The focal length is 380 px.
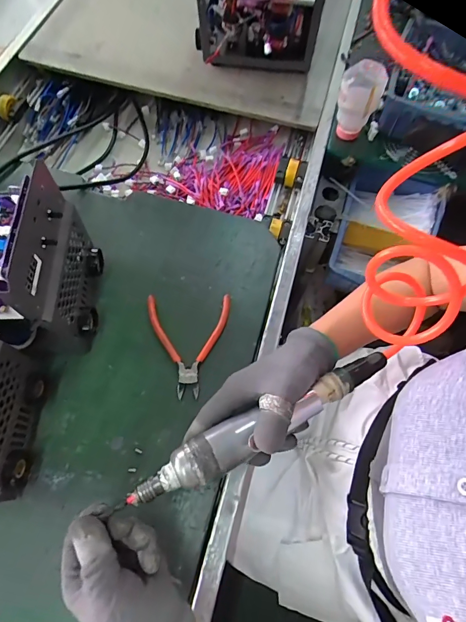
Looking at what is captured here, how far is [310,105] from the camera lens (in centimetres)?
70.6

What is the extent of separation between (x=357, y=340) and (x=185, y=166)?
1.589 feet

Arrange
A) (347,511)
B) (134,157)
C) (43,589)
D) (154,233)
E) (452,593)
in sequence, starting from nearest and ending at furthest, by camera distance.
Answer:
1. (452,593)
2. (43,589)
3. (347,511)
4. (154,233)
5. (134,157)

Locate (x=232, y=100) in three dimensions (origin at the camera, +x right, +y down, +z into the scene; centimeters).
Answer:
(0.0, -38.3, 68.9)

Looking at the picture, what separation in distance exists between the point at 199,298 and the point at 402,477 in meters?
0.34

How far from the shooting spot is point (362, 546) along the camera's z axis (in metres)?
0.44

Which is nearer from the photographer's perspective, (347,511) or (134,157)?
(347,511)

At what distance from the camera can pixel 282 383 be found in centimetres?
33.8

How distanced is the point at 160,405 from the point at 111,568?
0.20m

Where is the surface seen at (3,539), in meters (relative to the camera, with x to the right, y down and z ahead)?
(-0.252, 0.250, 0.413)

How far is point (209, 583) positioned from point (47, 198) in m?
0.44

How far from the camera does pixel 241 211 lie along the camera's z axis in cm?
66.2

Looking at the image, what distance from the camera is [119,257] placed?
1.796 ft

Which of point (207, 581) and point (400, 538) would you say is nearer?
point (400, 538)

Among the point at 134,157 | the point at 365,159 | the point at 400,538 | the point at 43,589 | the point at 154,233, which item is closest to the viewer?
the point at 400,538

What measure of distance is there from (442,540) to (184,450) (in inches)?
7.88

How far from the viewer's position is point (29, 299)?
0.36m

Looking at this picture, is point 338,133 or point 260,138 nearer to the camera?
point 338,133

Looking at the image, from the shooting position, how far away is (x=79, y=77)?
2.393 ft

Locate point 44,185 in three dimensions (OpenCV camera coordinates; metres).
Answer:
(-0.194, -0.129, 0.390)

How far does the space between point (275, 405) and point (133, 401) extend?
0.743ft

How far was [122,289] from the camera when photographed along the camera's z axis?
530mm

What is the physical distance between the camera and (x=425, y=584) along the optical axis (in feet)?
0.83
